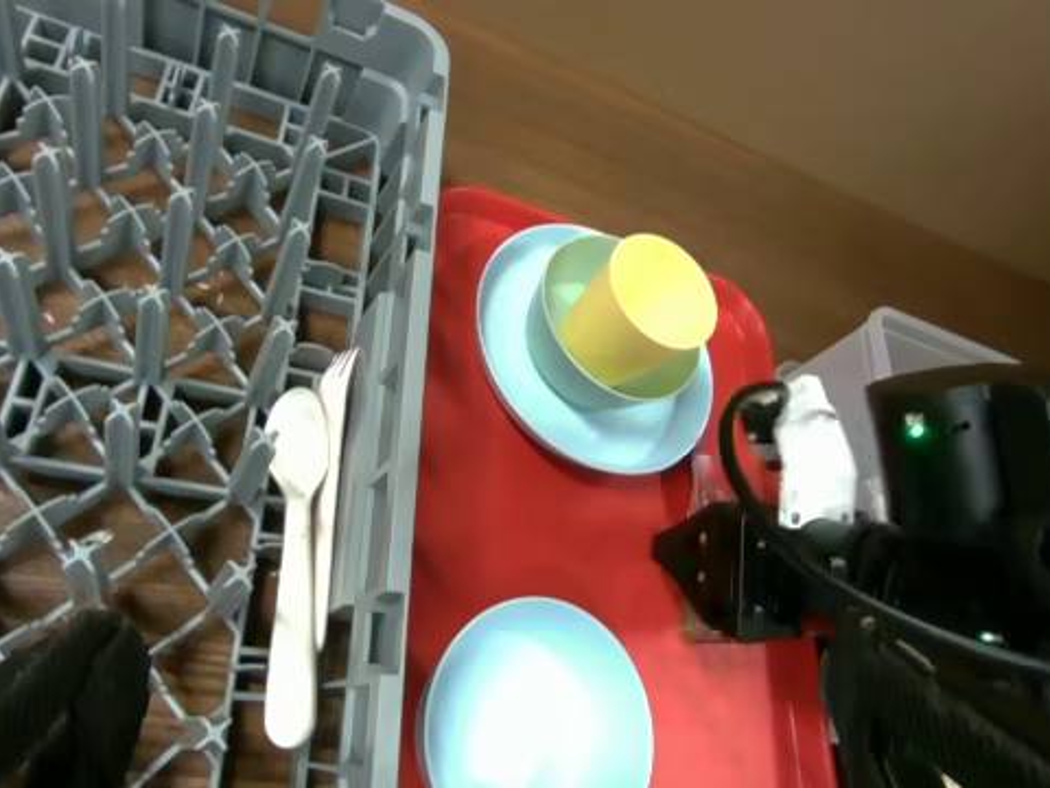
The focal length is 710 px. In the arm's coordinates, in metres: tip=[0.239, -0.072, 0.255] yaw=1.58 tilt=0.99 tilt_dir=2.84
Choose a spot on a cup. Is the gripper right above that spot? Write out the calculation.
Cup: pixel (644, 316)
Where the gripper would land: (232, 714)
Offset right in the picture: about 0.179 m
Offset up in the picture: about 0.206 m
Picture right, in the arm's axes = (cos(yaw), sin(yaw)) = (cos(1.58), sin(1.58)) = (-0.009, 1.000)
Picture up, in the arm's axes = (-sin(yaw), cos(yaw)) = (-1.000, -0.009)
Move = offset right * picture right + offset up * picture up = 0.179 * (-0.009, 1.000) + 0.206 * (-1.000, -0.009) = (-0.208, 0.177) m
Goal = tip + move = (0.239, -0.072) + (-0.208, 0.177) = (0.031, 0.105) m
Length of the move = sqrt((-0.208)^2 + 0.177^2) = 0.273 m
Lined up (within 0.02 m)? 0.273 >= 0.02, so no
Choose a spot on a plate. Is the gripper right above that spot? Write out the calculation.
Plate: pixel (633, 438)
Where the gripper would land: (232, 714)
Offset right in the picture: about 0.229 m
Offset up in the picture: about 0.174 m
Picture right, in the arm's axes = (cos(yaw), sin(yaw)) = (cos(1.58), sin(1.58)) = (-0.009, 1.000)
Picture up, in the arm's axes = (-sin(yaw), cos(yaw)) = (-1.000, -0.009)
Move = offset right * picture right + offset up * picture up = 0.229 * (-0.009, 1.000) + 0.174 * (-1.000, -0.009) = (-0.176, 0.227) m
Goal = tip + move = (0.239, -0.072) + (-0.176, 0.227) = (0.063, 0.155) m
Length of the move = sqrt((-0.176)^2 + 0.227^2) = 0.287 m
Lined up (within 0.02 m)? 0.287 >= 0.02, so no
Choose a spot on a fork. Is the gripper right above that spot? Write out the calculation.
Fork: pixel (333, 390)
Where the gripper would land: (232, 714)
Offset right in the picture: about 0.022 m
Offset up in the picture: about 0.149 m
Picture right, in the arm's axes = (cos(yaw), sin(yaw)) = (cos(1.58), sin(1.58)) = (-0.009, 1.000)
Picture up, in the arm's axes = (-sin(yaw), cos(yaw)) = (-1.000, -0.009)
Move = offset right * picture right + offset up * picture up = 0.022 * (-0.009, 1.000) + 0.149 * (-1.000, -0.009) = (-0.149, 0.021) m
Goal = tip + move = (0.239, -0.072) + (-0.149, 0.021) = (0.090, -0.051) m
Length of the move = sqrt((-0.149)^2 + 0.021^2) = 0.150 m
Lined up (within 0.02 m)? 0.150 >= 0.02, so no
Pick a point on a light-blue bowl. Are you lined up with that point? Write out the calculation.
Light-blue bowl: pixel (537, 710)
Where the gripper would land: (232, 714)
Offset right in the picture: about 0.149 m
Offset up in the picture: about 0.006 m
Picture right, in the arm's axes = (cos(yaw), sin(yaw)) = (cos(1.58), sin(1.58)) = (-0.009, 1.000)
Picture up, in the arm's axes = (-sin(yaw), cos(yaw)) = (-1.000, -0.009)
Move = offset right * picture right + offset up * picture up = 0.149 * (-0.009, 1.000) + 0.006 * (-1.000, -0.009) = (-0.007, 0.149) m
Goal = tip + move = (0.239, -0.072) + (-0.007, 0.149) = (0.232, 0.077) m
Length of the move = sqrt((-0.007)^2 + 0.149^2) = 0.149 m
Lined up (within 0.02 m)? 0.149 >= 0.02, so no
